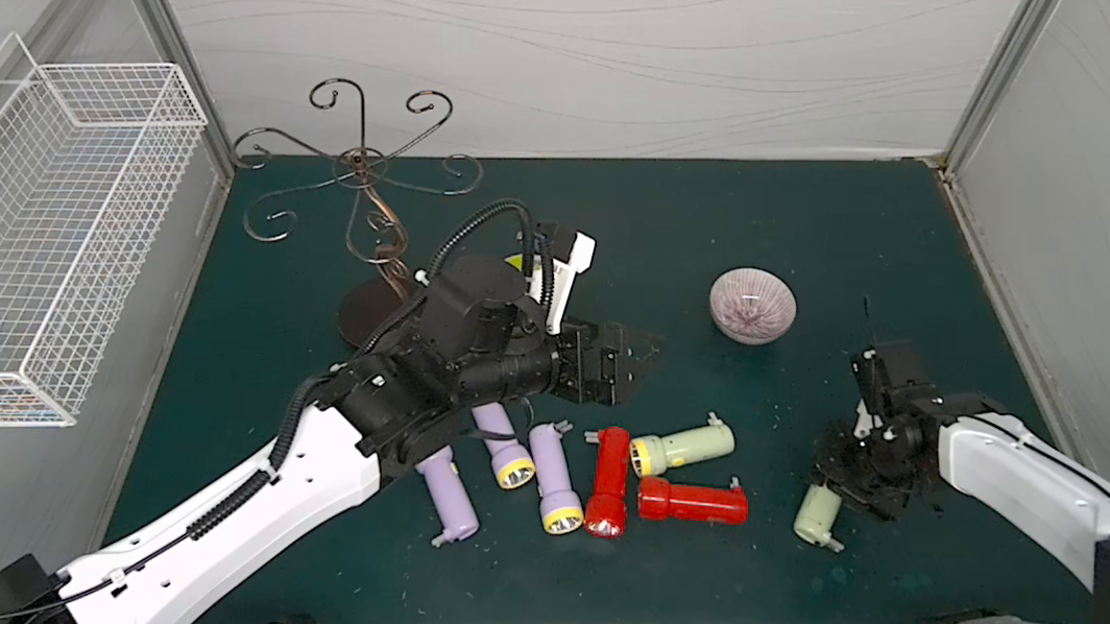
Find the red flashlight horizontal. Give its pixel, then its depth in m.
(683, 504), 0.850 m
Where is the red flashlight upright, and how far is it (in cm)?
(607, 509), 85.7 cm
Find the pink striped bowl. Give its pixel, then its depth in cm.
(756, 306), 104.6 cm
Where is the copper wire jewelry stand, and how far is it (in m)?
(376, 317), 1.019 m
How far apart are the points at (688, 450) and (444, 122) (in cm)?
47.8
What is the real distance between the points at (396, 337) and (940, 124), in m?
1.010
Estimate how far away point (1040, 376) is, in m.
1.048
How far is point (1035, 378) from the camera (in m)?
1.034
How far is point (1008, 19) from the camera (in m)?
1.074
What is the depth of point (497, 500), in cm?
88.3
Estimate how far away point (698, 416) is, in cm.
93.9
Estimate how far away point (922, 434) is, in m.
0.650
